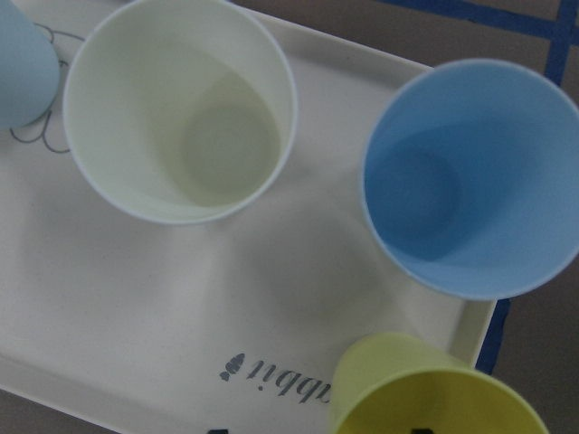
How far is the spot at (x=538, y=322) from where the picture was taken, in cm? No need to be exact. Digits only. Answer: 21
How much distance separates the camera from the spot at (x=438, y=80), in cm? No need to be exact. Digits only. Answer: 14
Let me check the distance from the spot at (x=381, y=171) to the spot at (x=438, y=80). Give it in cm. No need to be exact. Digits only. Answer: 7
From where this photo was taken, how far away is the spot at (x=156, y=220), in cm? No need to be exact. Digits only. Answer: 14
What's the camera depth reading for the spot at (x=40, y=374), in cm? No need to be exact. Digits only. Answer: 22
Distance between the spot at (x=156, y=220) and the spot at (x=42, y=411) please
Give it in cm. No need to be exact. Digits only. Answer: 16
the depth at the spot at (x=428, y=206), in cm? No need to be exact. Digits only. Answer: 21
